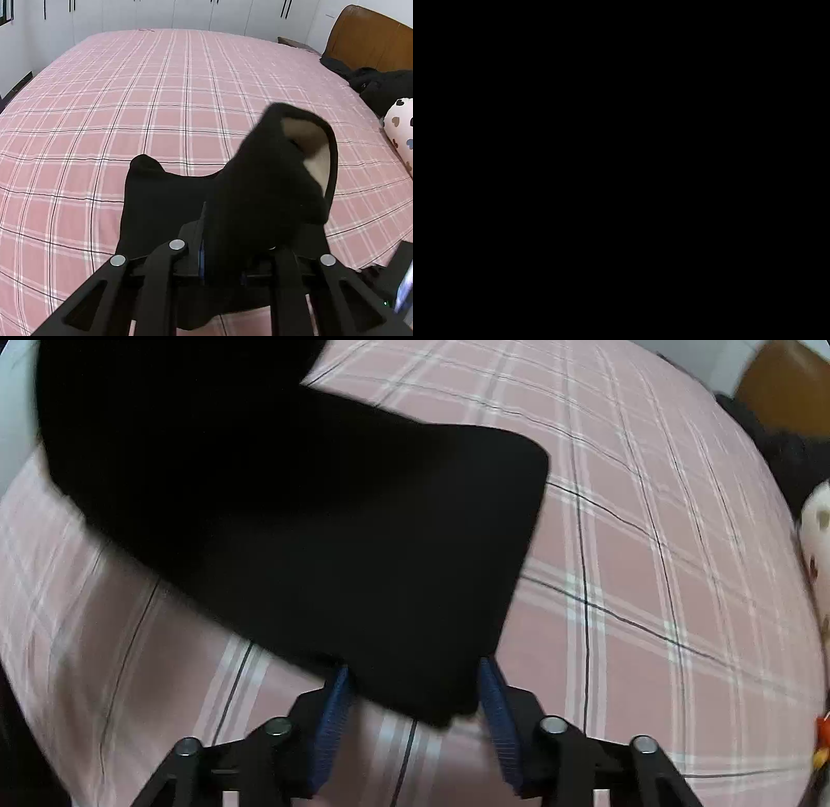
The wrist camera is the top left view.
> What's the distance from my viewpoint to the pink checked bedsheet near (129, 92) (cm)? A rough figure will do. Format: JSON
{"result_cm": 51}
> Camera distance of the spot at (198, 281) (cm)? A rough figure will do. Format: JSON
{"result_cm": 7}
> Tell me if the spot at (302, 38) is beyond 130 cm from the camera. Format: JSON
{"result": true}
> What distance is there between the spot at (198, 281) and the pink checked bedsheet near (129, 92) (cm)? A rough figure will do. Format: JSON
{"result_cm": 56}
